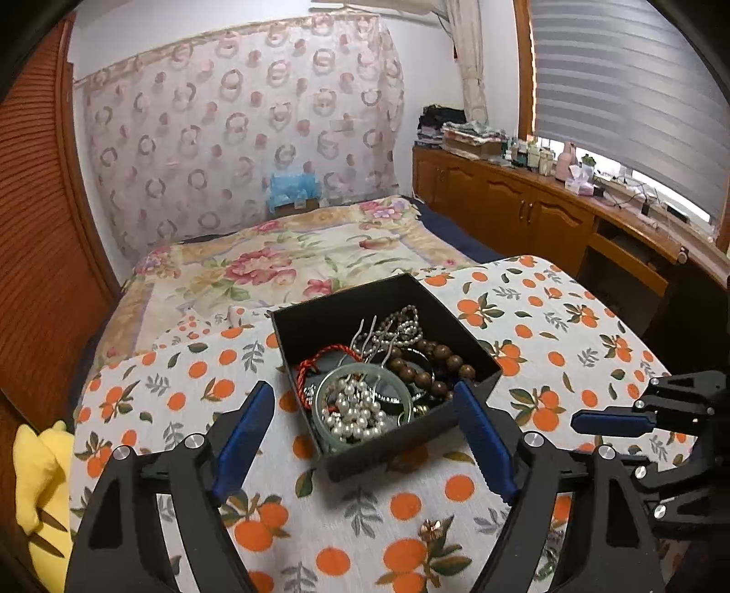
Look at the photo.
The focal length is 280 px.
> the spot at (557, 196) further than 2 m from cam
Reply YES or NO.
NO
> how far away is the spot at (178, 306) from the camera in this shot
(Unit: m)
0.785 m or so.
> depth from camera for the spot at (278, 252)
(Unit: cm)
I'd say 105.2 cm.
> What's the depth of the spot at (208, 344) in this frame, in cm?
The spot at (208, 344) sits about 26.4 cm away.
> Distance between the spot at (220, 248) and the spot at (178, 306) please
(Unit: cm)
About 42.7 cm, straight-line.
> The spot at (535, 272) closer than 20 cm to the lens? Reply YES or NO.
NO
